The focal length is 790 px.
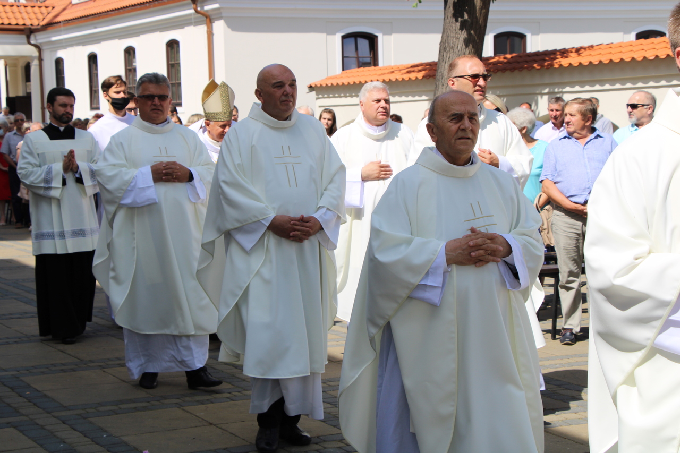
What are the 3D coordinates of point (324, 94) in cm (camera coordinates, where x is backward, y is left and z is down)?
(-2192, 43, -367)

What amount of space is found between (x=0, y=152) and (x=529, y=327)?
15.0m

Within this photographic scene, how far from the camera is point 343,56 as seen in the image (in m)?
24.6

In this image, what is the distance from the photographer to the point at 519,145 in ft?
17.7

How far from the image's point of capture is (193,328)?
221 inches

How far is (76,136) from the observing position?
7250mm

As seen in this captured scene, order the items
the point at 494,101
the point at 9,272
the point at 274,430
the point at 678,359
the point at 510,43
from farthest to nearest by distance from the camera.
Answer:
the point at 510,43 > the point at 9,272 > the point at 494,101 > the point at 274,430 > the point at 678,359

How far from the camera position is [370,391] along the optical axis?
3.73m

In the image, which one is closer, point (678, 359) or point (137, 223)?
point (678, 359)

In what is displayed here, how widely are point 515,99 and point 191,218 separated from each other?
13.1 metres

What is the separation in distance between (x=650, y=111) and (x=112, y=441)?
624 cm

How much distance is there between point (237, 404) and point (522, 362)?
7.45ft

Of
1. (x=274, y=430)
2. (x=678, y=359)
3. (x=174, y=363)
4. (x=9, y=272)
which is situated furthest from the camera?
(x=9, y=272)

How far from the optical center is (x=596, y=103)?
807 cm

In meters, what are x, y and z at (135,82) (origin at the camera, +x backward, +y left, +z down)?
(-27.69, 7.18, -5.04)

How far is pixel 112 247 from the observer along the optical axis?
19.0 feet

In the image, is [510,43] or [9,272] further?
[510,43]

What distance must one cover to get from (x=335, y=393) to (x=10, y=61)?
31.3 m

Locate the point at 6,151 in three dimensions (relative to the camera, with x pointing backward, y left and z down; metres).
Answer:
(-16.16, 6.83, -1.54)

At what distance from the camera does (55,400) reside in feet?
17.4

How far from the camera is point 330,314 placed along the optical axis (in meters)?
4.93

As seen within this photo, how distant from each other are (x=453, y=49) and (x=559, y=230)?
21.9 feet

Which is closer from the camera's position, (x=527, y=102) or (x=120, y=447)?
(x=120, y=447)
